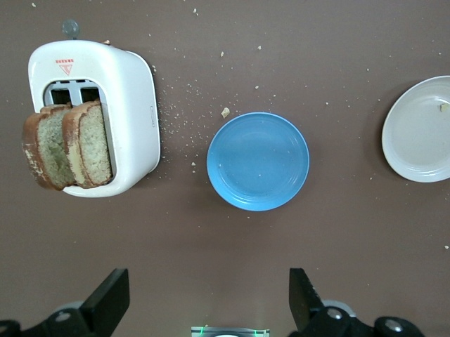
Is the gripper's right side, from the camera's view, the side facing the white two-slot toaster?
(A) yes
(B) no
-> (B)
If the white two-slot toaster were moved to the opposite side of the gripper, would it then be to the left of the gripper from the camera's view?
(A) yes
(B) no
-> (B)
